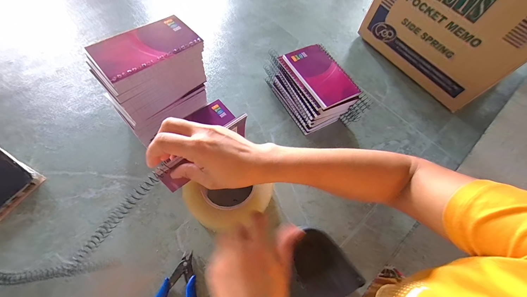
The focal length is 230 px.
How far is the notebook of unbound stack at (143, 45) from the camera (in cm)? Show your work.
Edge pixels: (97, 66), (190, 29)
Real span ≈ 13.6 cm
Span in pixels = √((190 − 97)² + (66 − 29)²) = 100 px
Depth = focal length × real span ÷ span in pixels = 230 × 13.6 ÷ 100 = 31.3 cm
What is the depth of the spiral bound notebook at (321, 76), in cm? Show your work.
Edge pixels: (301, 48), (343, 101)
Real span ≈ 11.6 cm
Span in pixels = √((343 − 301)² + (101 − 48)²) = 68 px
Depth = focal length × real span ÷ span in pixels = 230 × 11.6 ÷ 68 = 39.2 cm
